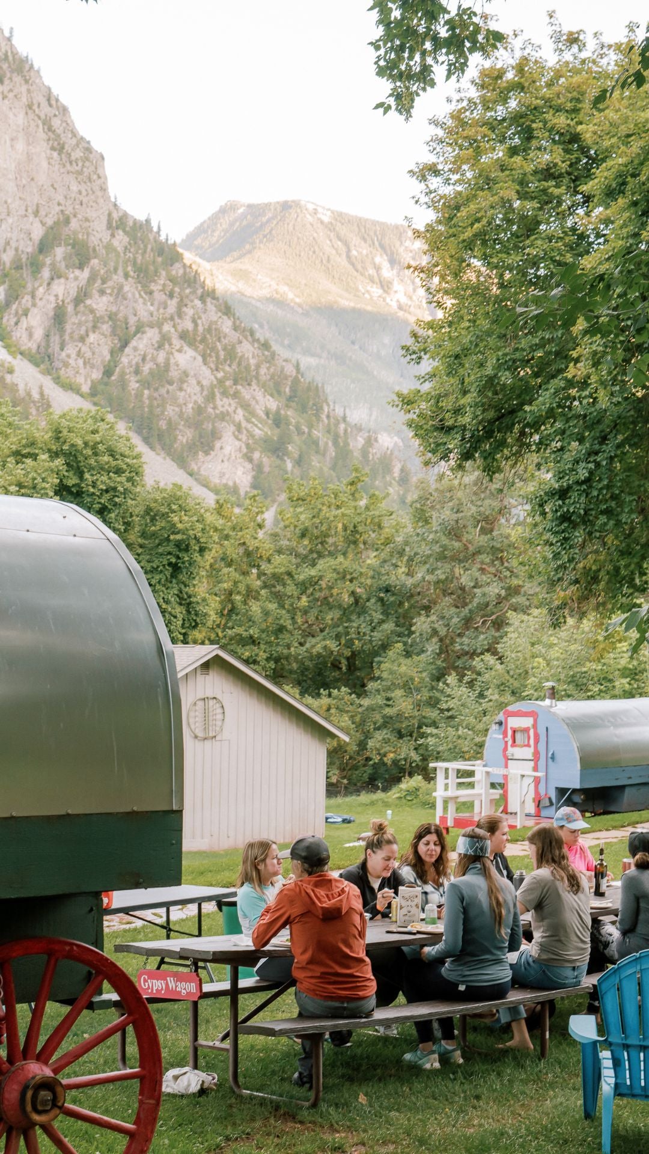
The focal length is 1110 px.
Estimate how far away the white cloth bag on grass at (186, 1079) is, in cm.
624.2
